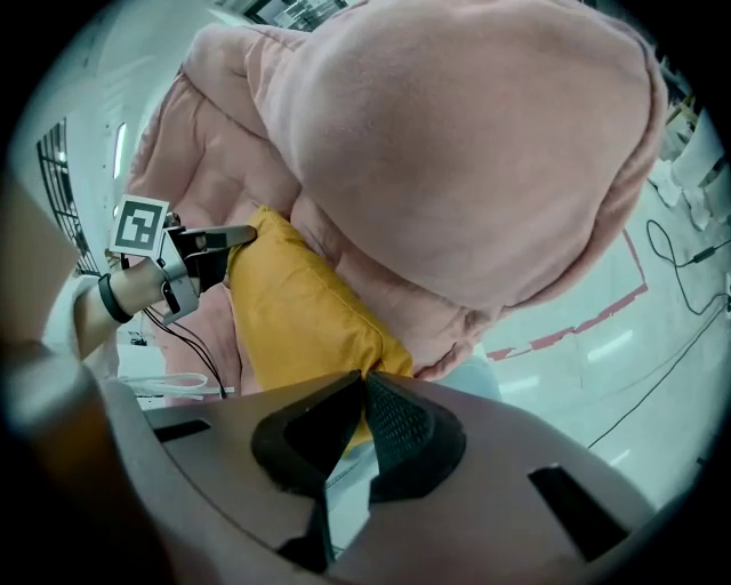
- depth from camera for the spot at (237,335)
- approx. 32.9 centimetres
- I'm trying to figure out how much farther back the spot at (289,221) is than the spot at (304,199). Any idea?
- approx. 5.3 centimetres
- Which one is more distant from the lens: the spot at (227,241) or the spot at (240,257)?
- the spot at (240,257)
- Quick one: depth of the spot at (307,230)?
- approx. 27.5 centimetres
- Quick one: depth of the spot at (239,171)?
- approx. 28.1 centimetres
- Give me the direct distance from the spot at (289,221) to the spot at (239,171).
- approx. 16.5 centimetres
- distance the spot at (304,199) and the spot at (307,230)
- approx. 7.5 centimetres
